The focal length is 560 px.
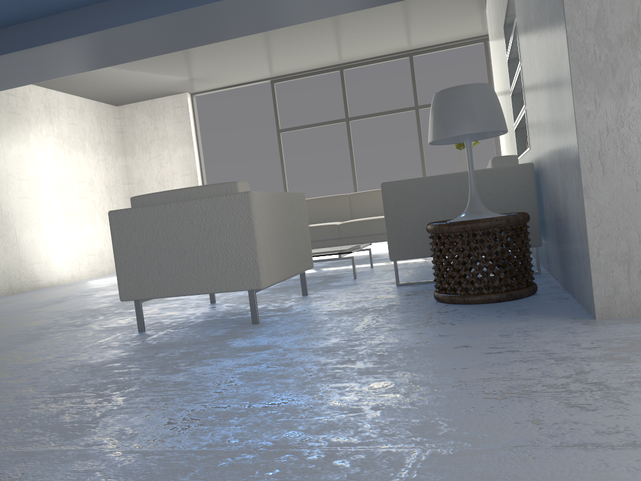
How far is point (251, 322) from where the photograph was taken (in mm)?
2543

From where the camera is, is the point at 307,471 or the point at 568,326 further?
the point at 568,326

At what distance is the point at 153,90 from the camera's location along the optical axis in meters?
7.82

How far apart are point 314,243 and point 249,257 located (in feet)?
9.38

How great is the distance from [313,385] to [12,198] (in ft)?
20.0

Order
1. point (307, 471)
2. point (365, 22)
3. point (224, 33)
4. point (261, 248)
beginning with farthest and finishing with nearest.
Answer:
point (365, 22) → point (261, 248) → point (307, 471) → point (224, 33)

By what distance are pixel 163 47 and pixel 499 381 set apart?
40.9 inches

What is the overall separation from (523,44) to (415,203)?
40.2 inches

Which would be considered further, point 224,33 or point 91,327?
point 91,327

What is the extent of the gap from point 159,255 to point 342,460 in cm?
180

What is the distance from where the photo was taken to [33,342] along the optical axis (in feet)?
8.95

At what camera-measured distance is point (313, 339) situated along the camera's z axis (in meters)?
2.03

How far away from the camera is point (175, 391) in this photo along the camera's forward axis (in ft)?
5.16

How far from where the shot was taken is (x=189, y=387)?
1.60 m

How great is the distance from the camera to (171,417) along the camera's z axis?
135 centimetres

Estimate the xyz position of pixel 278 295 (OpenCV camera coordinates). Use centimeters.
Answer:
(-25, 34, 336)

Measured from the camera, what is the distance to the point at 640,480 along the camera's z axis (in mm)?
814

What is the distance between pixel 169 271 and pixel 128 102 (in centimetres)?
653

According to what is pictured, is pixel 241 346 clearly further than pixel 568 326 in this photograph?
Yes

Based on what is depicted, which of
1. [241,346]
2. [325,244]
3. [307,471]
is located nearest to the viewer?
[307,471]

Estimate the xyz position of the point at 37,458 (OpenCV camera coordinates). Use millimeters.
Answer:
(-609, 468, 1194)

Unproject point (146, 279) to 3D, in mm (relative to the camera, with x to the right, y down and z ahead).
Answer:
(-817, 184, 2611)

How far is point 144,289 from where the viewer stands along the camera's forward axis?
2.62 metres
